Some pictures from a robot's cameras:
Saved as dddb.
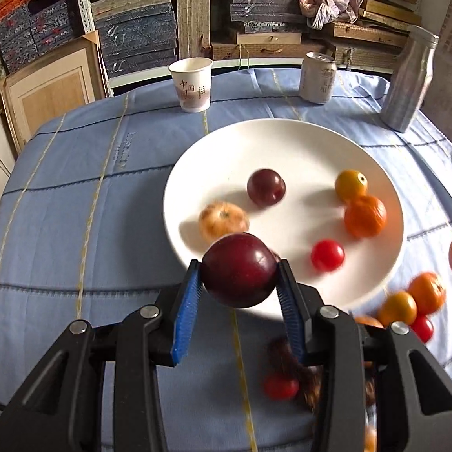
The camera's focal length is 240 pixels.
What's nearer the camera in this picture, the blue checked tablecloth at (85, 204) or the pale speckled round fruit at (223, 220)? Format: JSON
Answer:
{"value": "pale speckled round fruit"}
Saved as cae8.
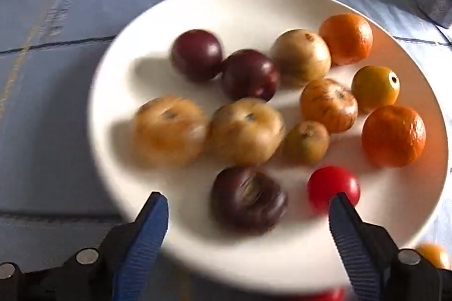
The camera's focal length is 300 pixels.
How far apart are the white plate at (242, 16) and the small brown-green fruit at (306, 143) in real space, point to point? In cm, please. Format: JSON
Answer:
{"value_cm": 14.3}
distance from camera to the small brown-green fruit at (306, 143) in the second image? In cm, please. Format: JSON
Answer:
{"value_cm": 17.5}
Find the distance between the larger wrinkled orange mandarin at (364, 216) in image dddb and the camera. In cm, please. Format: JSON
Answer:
{"value_cm": 20.6}
